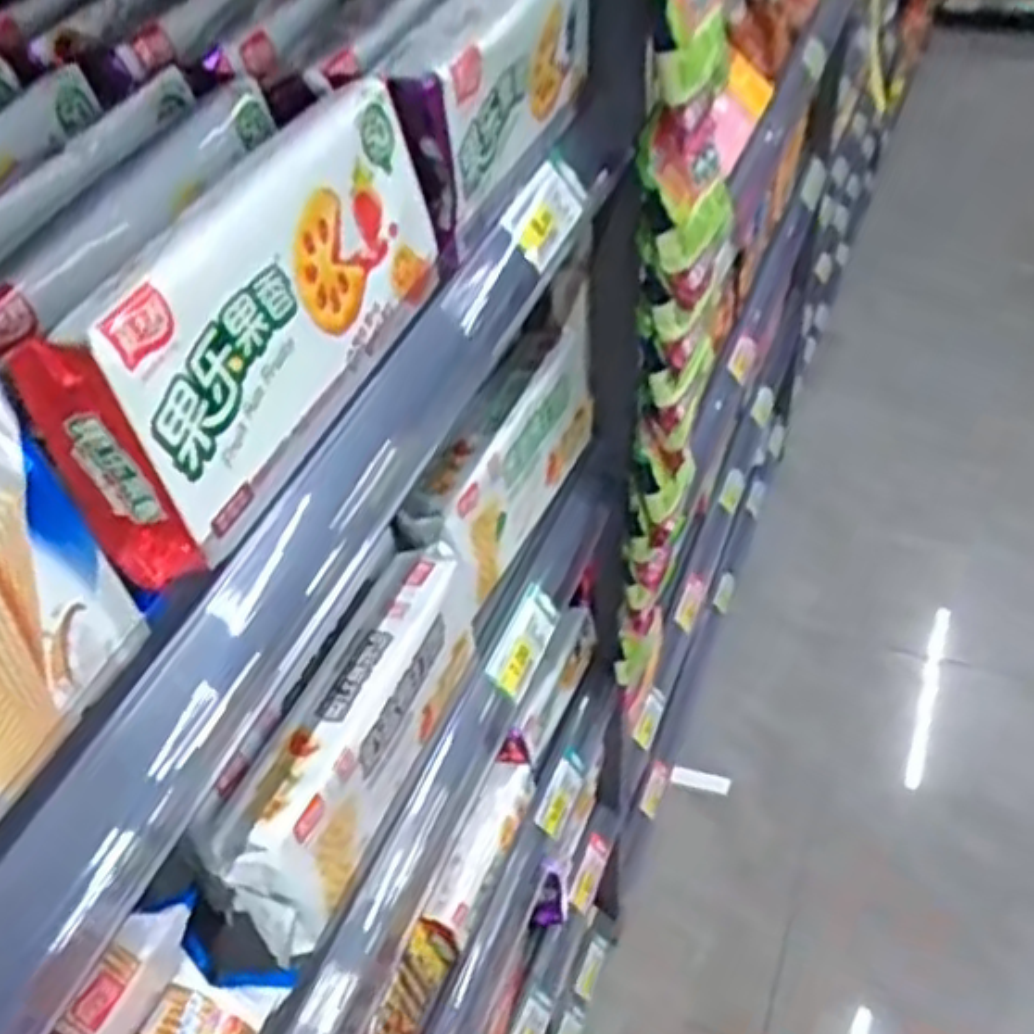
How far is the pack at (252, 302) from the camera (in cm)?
43.0
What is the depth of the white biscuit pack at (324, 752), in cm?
61.2
